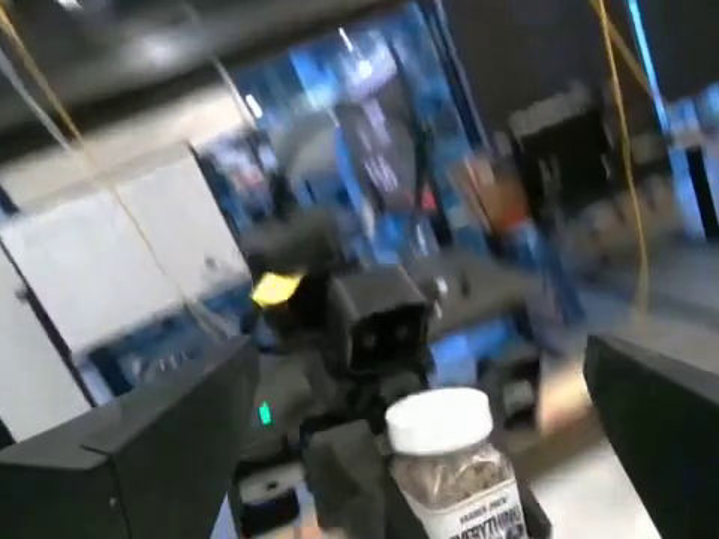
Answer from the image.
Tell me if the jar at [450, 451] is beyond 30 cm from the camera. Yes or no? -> no
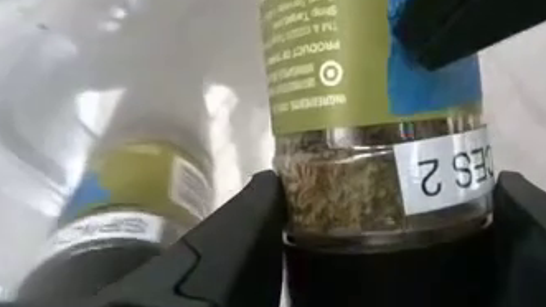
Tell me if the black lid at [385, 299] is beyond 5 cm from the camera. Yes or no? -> yes
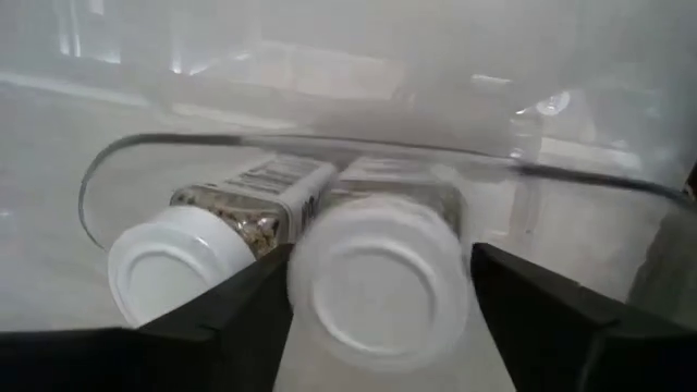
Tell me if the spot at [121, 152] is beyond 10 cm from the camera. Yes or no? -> yes
